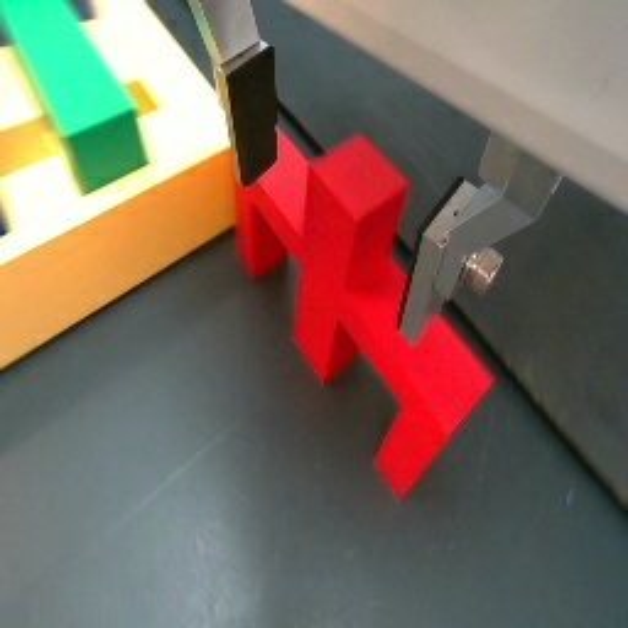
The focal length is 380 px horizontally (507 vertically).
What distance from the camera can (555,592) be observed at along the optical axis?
18.7cm

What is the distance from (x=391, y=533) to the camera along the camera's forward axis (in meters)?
0.19

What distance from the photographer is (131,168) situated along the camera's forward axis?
21.0cm

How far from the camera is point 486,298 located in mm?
240

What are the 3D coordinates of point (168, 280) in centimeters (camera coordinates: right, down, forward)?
(-9.0, -1.6, 24.8)

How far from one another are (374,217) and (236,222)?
116mm

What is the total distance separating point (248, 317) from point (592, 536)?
0.21 metres

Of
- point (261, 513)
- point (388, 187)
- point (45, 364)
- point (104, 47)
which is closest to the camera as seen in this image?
point (388, 187)

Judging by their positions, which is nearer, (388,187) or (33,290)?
(388,187)

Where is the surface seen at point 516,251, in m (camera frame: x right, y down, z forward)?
(0.128, -0.028, 0.232)

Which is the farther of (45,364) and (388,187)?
(45,364)

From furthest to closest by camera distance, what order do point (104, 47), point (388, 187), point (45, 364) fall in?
1. point (104, 47)
2. point (45, 364)
3. point (388, 187)

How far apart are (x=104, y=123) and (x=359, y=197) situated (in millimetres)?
132

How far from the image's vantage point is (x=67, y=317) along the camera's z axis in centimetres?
21.8

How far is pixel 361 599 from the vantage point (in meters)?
0.18

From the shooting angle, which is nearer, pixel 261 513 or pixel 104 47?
pixel 261 513

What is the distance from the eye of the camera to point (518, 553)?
0.19 m

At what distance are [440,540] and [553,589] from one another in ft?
0.19

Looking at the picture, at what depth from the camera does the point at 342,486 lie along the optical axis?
20.0 centimetres

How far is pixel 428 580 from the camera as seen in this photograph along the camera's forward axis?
184 millimetres

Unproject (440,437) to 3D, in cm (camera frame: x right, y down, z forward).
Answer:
(5.3, 3.7, 15.1)

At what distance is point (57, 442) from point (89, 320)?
0.190 feet

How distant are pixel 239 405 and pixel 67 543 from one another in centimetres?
9.3
